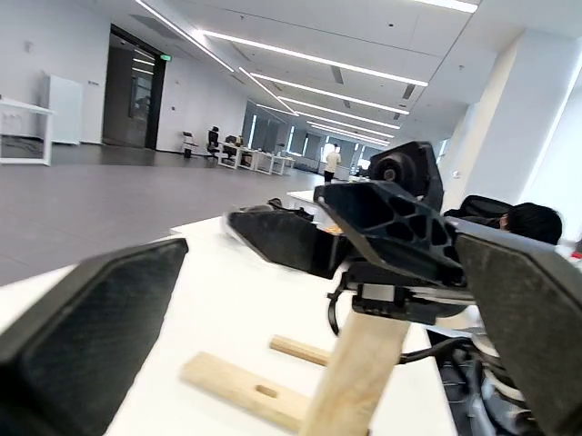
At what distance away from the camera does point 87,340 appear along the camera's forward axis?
0.214 feet

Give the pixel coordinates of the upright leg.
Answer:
(356, 371)

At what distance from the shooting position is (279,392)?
33.0cm

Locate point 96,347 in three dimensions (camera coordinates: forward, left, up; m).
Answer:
(0.067, 0.052, -0.028)

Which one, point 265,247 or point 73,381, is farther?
point 265,247

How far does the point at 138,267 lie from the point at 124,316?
1.7 centimetres

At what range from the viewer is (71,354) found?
62mm

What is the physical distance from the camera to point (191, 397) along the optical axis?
30.4cm

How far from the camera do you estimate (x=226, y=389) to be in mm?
318

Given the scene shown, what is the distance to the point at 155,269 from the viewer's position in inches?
2.59

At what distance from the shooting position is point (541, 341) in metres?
0.059

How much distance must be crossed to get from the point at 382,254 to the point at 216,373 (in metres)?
0.321

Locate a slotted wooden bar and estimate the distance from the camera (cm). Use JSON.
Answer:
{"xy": [238, 389], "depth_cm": 32.0}

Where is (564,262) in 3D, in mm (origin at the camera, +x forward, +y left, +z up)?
(60, -57, -7)

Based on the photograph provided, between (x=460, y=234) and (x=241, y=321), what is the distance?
42.5 centimetres

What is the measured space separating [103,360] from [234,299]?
452mm

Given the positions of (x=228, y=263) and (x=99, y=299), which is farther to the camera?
(x=228, y=263)

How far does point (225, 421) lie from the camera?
0.946 feet

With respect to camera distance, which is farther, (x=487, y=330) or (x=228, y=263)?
(x=228, y=263)
